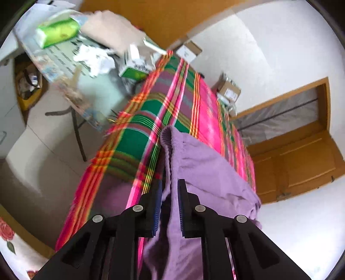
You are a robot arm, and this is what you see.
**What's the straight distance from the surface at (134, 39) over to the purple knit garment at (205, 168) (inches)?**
16.0

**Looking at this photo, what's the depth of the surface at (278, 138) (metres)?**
1.577

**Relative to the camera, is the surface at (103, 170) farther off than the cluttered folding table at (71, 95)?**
no

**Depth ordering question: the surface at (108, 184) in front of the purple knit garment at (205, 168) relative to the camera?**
yes

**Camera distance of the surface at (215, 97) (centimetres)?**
52.0

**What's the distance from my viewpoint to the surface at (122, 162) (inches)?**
5.6

